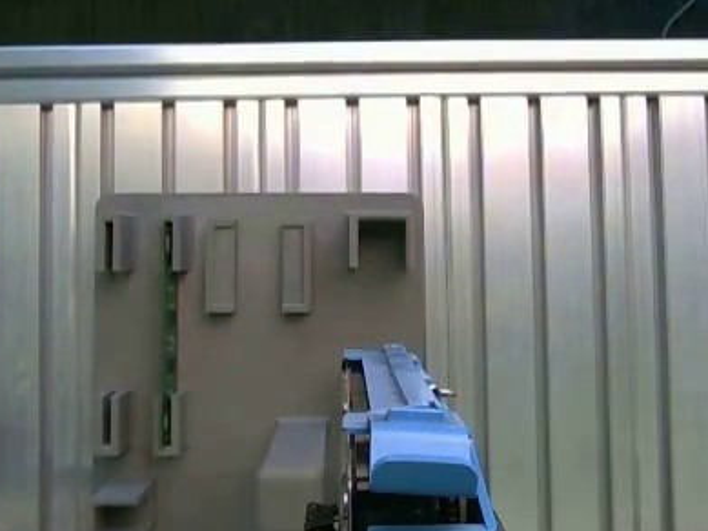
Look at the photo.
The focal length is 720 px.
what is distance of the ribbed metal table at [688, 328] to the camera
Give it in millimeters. It's 468 mm away.
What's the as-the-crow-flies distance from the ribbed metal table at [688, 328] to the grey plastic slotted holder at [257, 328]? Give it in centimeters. I get 27.9 cm.
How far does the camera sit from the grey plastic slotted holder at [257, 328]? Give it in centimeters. Depth: 45.3 cm.
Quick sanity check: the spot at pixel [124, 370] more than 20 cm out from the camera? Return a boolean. true
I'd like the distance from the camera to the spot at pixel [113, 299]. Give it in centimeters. I'd say 45.4 cm.
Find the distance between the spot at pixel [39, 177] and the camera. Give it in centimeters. Roughly 46.0 cm.
